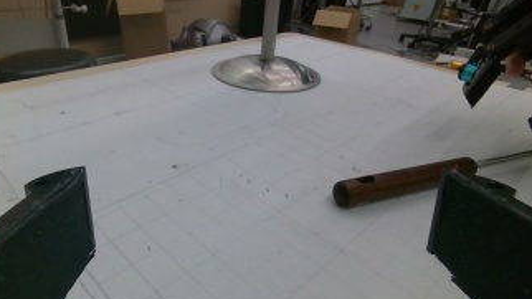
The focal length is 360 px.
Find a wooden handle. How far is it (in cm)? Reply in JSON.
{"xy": [357, 192], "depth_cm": 24.6}
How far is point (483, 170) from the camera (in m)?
0.31
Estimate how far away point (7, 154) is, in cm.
29.0
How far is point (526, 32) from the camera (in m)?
0.29
